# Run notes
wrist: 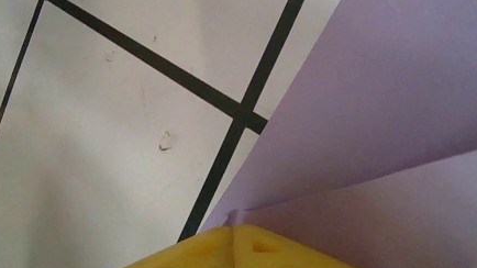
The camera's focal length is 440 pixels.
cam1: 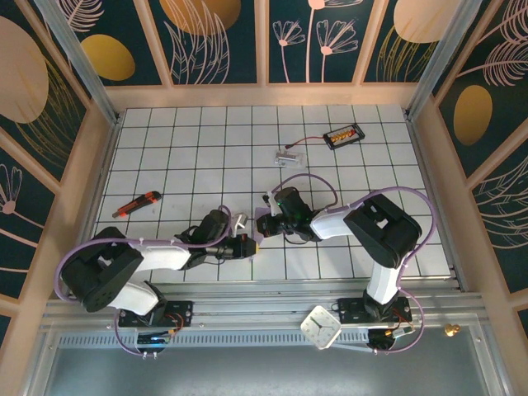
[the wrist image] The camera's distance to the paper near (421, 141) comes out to 7.7 cm.
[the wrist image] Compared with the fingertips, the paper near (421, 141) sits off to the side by 3.3 cm right.
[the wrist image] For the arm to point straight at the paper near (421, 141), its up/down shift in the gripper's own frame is 3.0 cm up.
